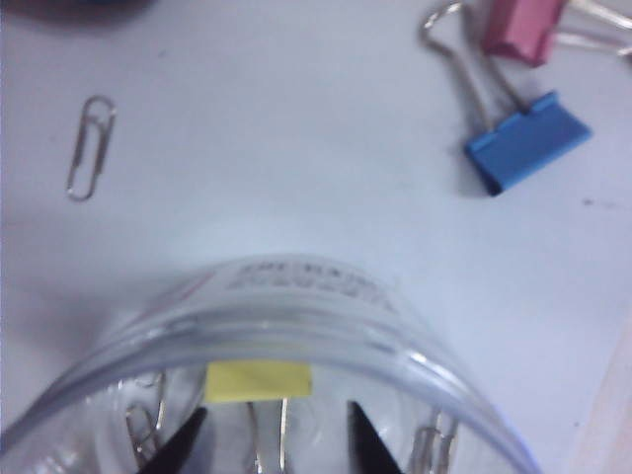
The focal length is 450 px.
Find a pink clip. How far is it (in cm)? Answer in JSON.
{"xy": [520, 27], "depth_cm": 10.8}
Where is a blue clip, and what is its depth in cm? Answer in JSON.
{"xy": [540, 132], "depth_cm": 11.3}
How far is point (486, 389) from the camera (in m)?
0.13
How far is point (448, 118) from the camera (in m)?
0.12
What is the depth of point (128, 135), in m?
0.12
